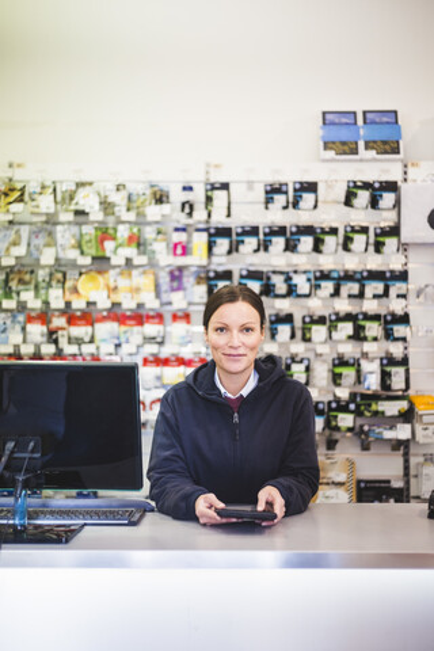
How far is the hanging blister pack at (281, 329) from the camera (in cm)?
431.2
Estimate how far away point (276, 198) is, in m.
4.29
